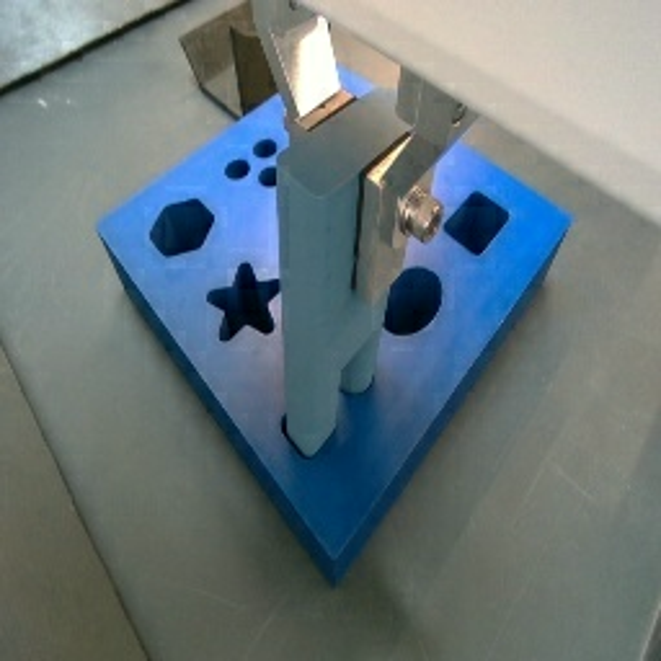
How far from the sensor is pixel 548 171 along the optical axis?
378mm

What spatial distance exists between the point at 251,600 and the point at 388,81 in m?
0.41

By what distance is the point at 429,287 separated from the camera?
0.27m

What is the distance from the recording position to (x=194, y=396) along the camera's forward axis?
27.6cm

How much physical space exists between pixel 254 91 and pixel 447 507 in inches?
12.79

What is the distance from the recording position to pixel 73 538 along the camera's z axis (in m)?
0.23

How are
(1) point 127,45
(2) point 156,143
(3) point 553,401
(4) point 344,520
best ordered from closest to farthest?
(4) point 344,520
(3) point 553,401
(2) point 156,143
(1) point 127,45

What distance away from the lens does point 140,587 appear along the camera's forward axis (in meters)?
0.22

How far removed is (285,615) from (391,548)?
0.07 meters

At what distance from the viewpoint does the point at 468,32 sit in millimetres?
70

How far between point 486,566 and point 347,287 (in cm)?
16.3

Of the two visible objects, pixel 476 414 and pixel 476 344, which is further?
pixel 476 414

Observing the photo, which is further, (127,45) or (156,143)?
(127,45)

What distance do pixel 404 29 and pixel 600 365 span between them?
0.925ft

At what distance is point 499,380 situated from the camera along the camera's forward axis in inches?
11.00

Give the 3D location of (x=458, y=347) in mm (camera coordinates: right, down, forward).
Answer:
(78, 6, 233)

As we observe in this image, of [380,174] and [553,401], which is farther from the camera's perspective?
[553,401]

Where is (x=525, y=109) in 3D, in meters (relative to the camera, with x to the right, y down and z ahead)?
(0.035, -0.029, 0.068)

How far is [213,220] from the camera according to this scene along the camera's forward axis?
290 mm

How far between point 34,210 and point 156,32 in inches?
9.89

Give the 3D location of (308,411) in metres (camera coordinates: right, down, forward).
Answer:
(-0.006, 0.025, 0.175)

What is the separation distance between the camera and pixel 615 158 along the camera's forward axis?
63mm

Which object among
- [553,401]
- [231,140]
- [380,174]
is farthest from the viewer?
[231,140]
